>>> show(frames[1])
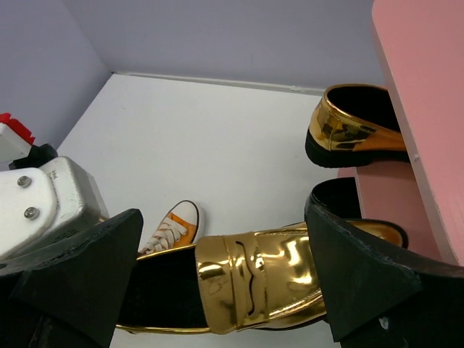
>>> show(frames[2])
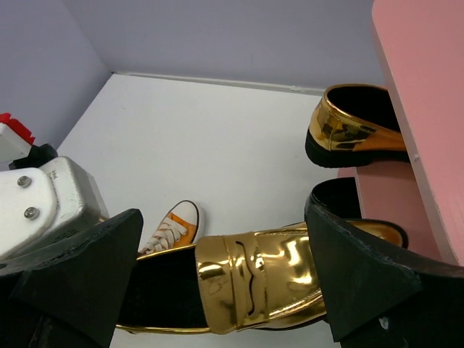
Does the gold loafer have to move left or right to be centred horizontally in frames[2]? left
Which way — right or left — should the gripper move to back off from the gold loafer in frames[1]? left
